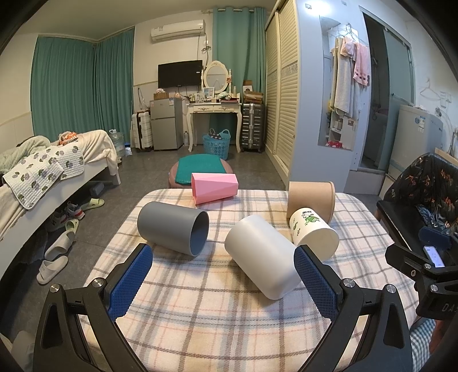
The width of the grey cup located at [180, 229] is 66 millimetres.
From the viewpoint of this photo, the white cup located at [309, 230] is 214 millimetres away.
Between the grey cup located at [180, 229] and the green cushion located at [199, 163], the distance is 531 millimetres.
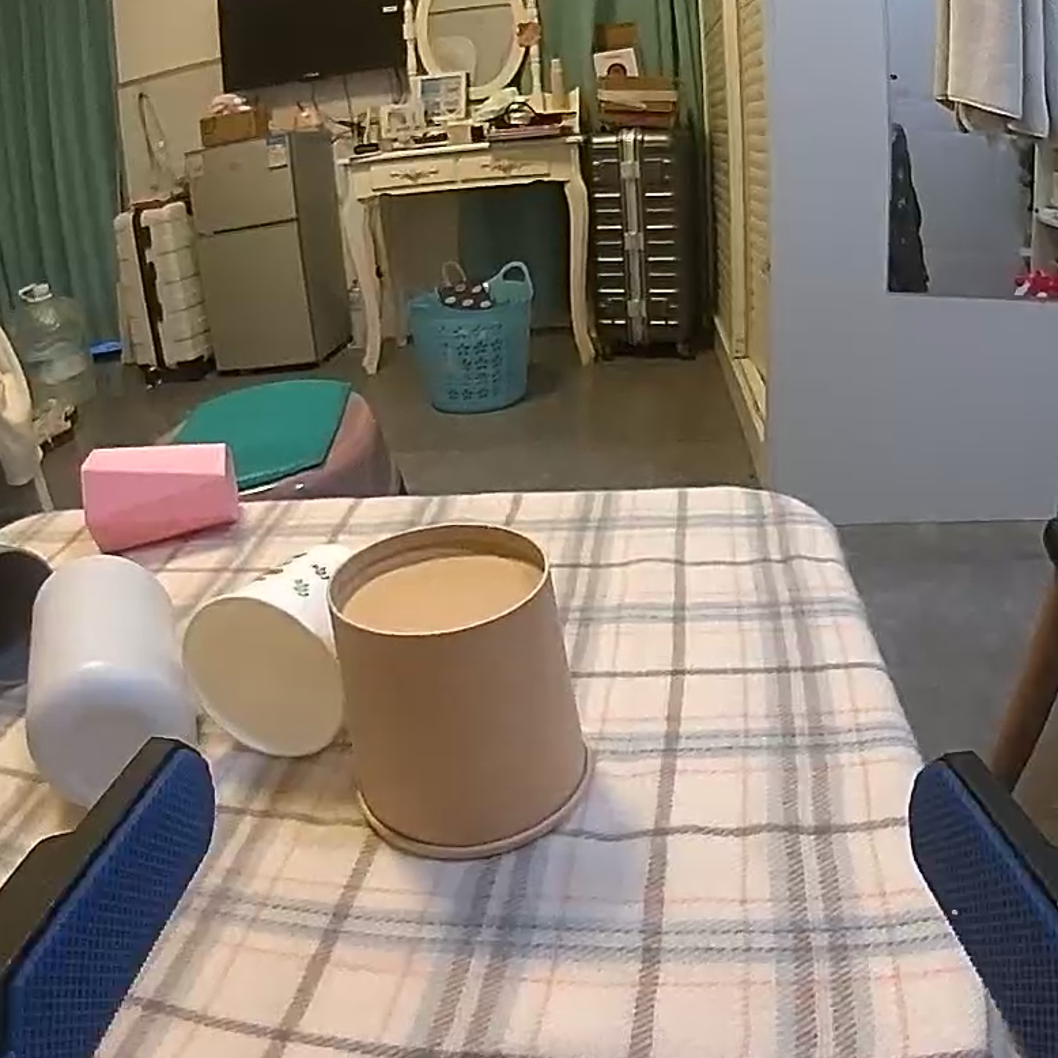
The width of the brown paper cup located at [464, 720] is 74 millimetres.
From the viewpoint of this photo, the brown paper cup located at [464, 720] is 251 millimetres away.
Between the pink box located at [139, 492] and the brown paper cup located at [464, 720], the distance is 336 millimetres.
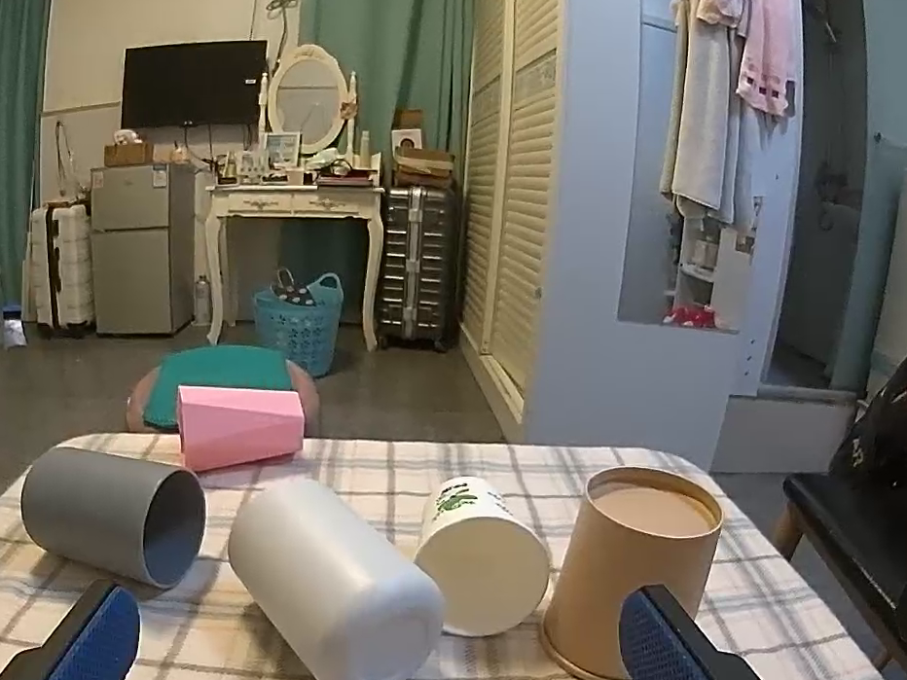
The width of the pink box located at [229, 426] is 59 millimetres.
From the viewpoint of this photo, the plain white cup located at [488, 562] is 293 millimetres away.
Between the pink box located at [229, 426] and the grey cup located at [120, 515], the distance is 159 millimetres.
